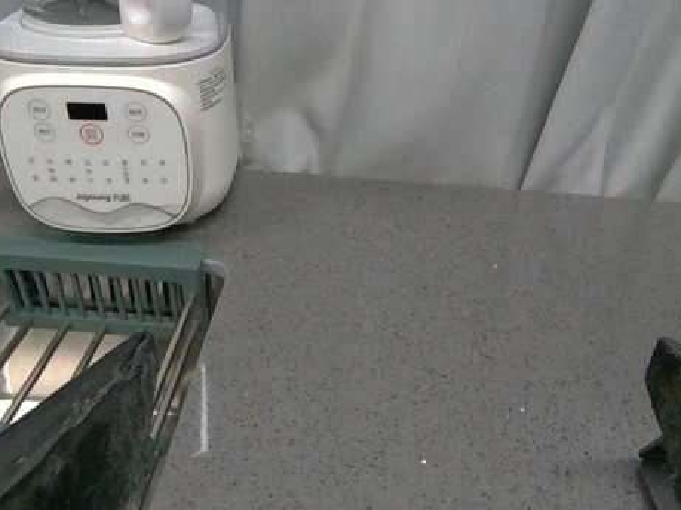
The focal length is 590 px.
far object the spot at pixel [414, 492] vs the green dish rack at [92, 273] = the green dish rack at [92, 273]
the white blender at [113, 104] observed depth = 46.5 centimeters
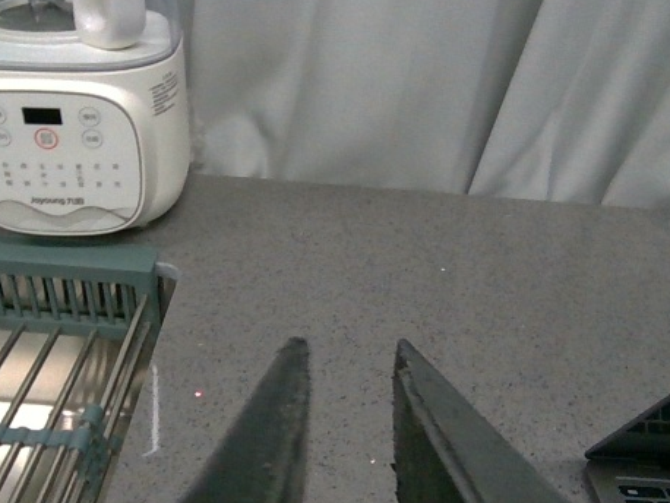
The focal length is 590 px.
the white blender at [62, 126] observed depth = 45.8 centimeters
